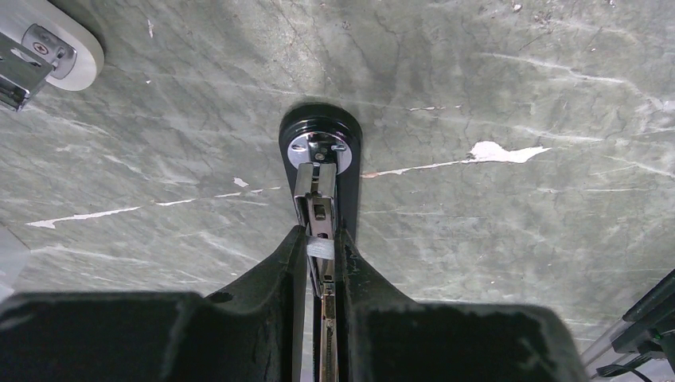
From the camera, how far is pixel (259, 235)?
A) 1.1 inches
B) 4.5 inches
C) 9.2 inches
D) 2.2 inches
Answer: C
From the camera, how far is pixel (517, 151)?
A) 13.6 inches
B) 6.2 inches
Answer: B
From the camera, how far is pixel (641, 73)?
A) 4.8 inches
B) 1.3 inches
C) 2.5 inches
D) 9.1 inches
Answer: A
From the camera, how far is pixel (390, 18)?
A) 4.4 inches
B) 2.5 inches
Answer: A
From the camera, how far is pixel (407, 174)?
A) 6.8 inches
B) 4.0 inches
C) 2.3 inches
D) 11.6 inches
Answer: A
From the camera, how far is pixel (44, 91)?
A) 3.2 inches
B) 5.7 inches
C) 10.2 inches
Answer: B
